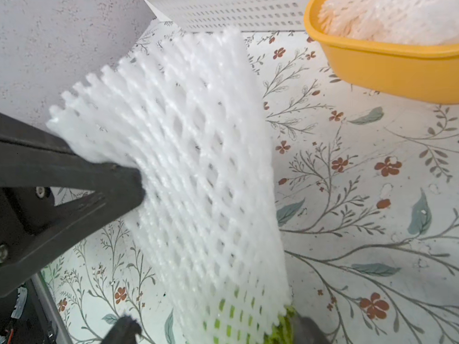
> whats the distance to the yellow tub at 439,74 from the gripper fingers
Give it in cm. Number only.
21
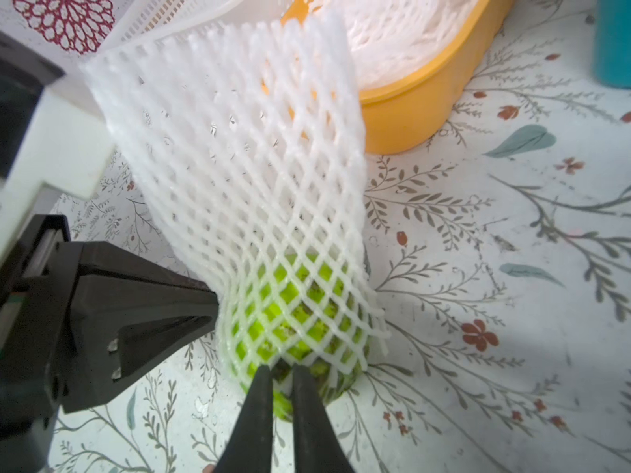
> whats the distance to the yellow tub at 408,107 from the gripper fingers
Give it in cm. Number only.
15
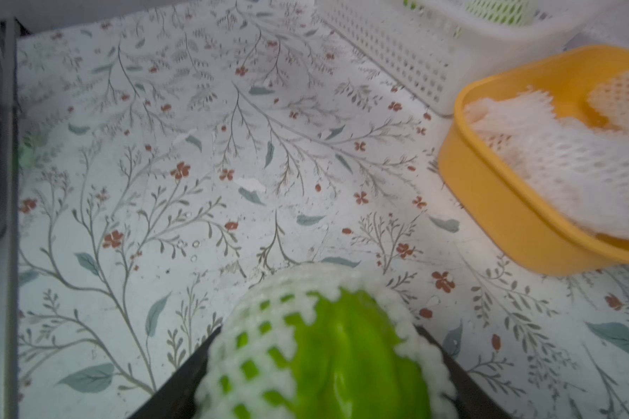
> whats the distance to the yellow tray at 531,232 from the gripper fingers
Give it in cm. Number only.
16
